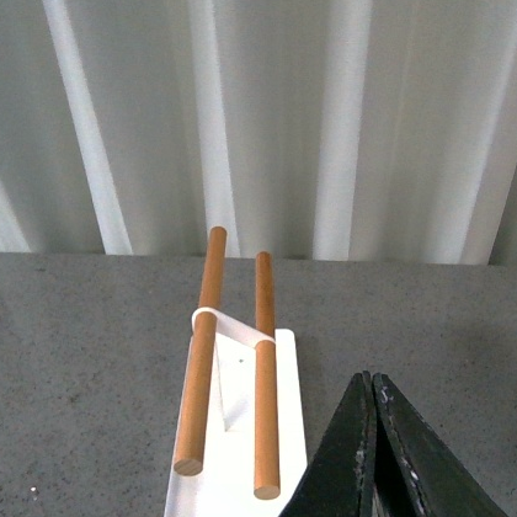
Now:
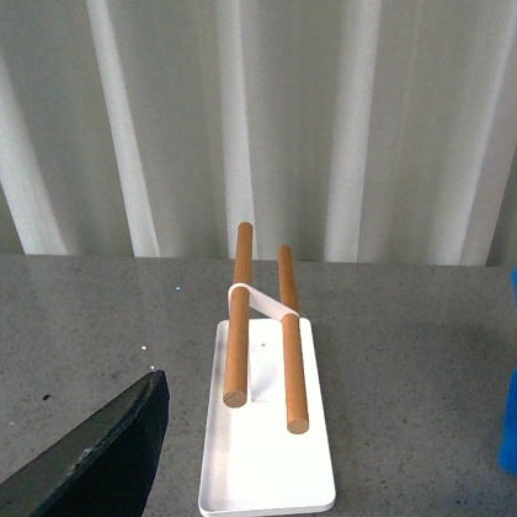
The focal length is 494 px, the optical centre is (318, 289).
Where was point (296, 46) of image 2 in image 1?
[278, 21]
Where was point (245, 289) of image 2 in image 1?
[211, 315]
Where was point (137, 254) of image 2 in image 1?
[107, 251]
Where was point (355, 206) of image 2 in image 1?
[345, 201]
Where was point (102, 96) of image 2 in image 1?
[60, 78]
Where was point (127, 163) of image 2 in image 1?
[91, 153]
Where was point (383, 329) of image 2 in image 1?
[375, 341]
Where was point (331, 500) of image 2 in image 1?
out of view
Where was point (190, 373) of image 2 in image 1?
[158, 396]
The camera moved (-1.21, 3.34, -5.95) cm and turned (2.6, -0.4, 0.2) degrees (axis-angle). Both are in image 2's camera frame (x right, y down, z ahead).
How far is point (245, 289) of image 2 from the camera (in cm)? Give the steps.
Match in image 1: (211, 315)
Lens distortion: small
Without the rotation = (211, 315) rotated by (-2.6, 0.4, -0.2) degrees = (214, 338)
Parallax in y = 338 - 289 = 49 px
Pixels from centre = 338 - 289 = 49 px
Depth = (focal length × move down - pixels from centre × move ahead) / parallax = (494 × 3.34 - 49 × (-5.95)) / 49 = (1649.96 - (-291.55)) / 49 = 1941.51 / 49 = 39.6 cm
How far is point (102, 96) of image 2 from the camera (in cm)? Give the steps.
Match in image 1: (60, 78)
Lens distortion: small
Without the rotation = (60, 78) rotated by (-2.6, 0.4, -0.2) degrees = (68, 106)
Parallax in x = 68 - 102 = -34 px
Pixels from centre = 68 - 318 = -250 px
Depth = (focal length × move right - pixels from centre × move ahead) / parallax = (494 × (-1.21) - (-250) × (-5.95)) / (-34) = (-597.74 - 1487.5) / (-34) = -2085.24 / (-34) = 61.3 cm
